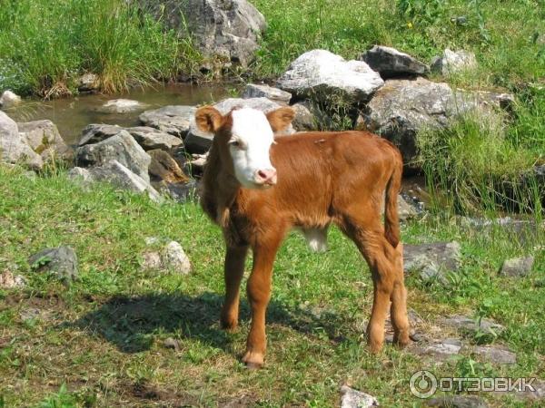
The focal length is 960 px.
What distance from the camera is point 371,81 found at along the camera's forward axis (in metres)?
14.2

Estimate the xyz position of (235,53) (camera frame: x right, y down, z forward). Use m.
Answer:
(-0.67, -2.75, 17.45)

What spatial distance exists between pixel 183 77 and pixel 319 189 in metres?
10.9

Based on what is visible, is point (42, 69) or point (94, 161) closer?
point (94, 161)

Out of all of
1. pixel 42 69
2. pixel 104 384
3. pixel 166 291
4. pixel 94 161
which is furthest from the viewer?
pixel 42 69

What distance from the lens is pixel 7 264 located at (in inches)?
282

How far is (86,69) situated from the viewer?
16188mm

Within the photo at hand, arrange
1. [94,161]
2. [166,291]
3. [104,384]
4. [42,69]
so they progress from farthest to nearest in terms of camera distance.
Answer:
[42,69]
[94,161]
[166,291]
[104,384]

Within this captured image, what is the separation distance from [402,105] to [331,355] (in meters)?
8.18

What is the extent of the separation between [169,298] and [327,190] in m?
1.50

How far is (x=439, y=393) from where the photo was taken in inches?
237

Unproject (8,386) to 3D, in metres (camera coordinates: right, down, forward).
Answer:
(-1.59, 1.10, 5.77)

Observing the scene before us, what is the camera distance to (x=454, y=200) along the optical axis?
41.1ft

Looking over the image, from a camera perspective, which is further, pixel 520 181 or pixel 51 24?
pixel 51 24

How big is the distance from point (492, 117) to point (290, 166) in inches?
314

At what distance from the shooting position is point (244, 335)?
6.70 m

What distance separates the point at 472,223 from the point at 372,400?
5464 mm

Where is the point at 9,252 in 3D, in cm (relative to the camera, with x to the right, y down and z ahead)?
(-201, 37, 734)

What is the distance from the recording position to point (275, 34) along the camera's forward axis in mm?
17609

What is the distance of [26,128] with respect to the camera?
41.9 ft

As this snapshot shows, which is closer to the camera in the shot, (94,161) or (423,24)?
(94,161)

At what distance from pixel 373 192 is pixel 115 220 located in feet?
8.38

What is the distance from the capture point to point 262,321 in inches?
247
